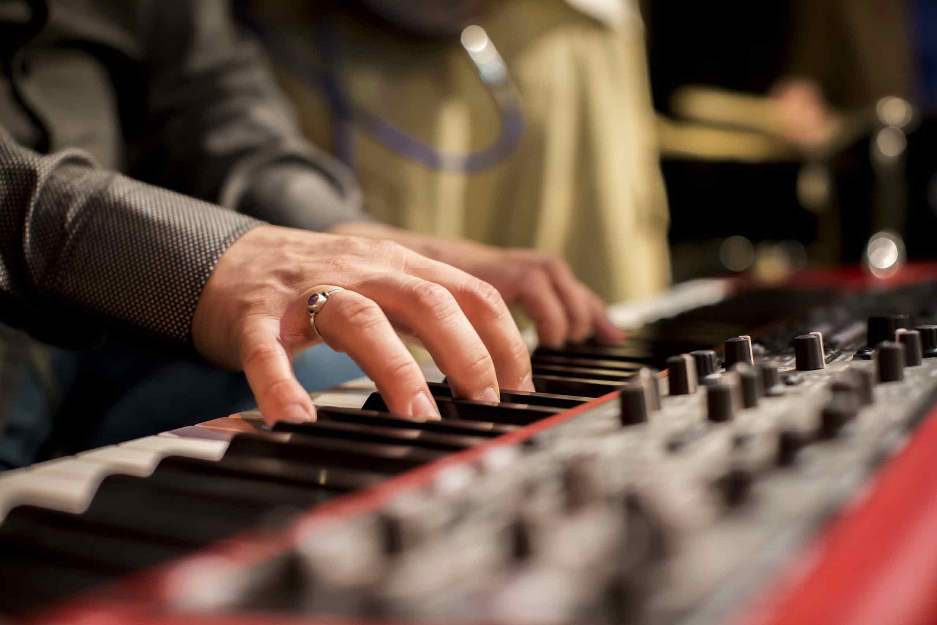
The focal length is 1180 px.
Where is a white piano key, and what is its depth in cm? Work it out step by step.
Pixel: (180, 446)
Edge pixels: (118, 445), (227, 449)
Size in the image = sqrt((227 - 118)^2 + (449 - 445)^2) = 109 px
True size ≈ 4.3 cm
Depth = focal length * true size / size in the image = 1180 * 4.3 / 109 = 46.6 cm
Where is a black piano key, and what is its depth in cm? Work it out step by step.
Pixel: (194, 505)
Edge pixels: (89, 505), (333, 496)
Size in the image = sqrt((333 - 89)^2 + (505 - 496)^2) = 244 px
True size ≈ 8.2 cm
Depth = focal length * true size / size in the image = 1180 * 8.2 / 244 = 39.7 cm
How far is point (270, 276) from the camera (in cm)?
59.1
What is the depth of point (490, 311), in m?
0.58
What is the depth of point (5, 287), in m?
0.64
